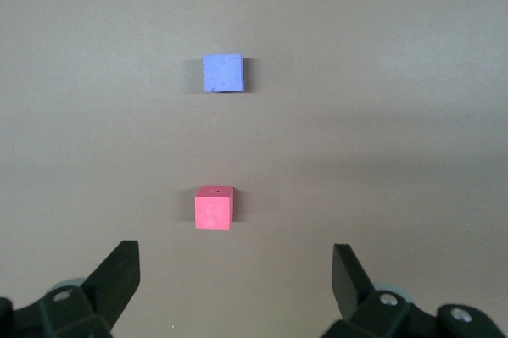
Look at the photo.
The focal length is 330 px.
How far apart are the jaw tips and the red block? I need it in cm. 41.0cm
